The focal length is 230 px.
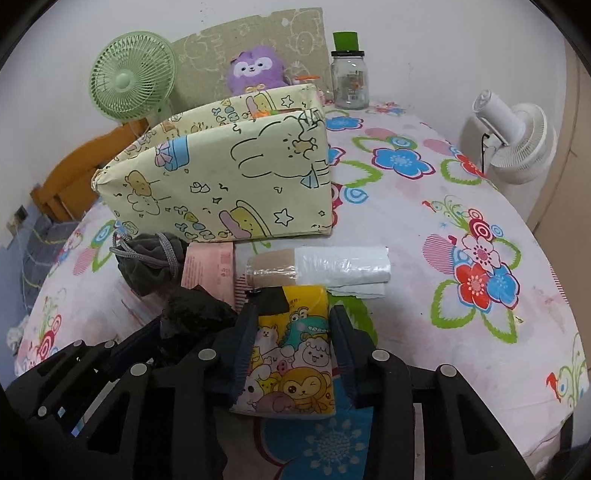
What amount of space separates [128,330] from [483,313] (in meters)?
0.274

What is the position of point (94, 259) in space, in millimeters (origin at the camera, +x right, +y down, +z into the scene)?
(-270, 21, 222)

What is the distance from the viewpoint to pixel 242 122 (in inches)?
4.74

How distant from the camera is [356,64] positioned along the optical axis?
366mm

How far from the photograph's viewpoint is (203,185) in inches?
5.73

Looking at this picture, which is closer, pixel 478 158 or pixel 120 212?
pixel 120 212

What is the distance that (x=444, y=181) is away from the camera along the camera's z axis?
0.718 ft

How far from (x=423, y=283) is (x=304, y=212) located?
0.321ft

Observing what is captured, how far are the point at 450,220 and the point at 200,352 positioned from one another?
21.4cm

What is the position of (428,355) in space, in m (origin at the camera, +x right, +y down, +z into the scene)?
(0.079, 0.066, 0.107)

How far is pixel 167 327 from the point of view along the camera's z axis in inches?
4.04

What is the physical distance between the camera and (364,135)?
323 mm

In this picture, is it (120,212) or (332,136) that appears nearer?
(120,212)

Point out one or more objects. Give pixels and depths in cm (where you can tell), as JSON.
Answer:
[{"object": "yellow cartoon tissue pack", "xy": [292, 357], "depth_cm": 9.8}, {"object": "cardboard core", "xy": [273, 268], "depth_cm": 14.8}, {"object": "white fan", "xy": [517, 141]}, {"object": "green lid", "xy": [346, 41]}, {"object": "floral cloth", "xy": [464, 221], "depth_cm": 17.3}]

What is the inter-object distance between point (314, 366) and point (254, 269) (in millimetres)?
76

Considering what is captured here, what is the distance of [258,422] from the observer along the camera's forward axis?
0.314ft

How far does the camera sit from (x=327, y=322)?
110 mm

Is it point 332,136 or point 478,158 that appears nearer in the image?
point 332,136
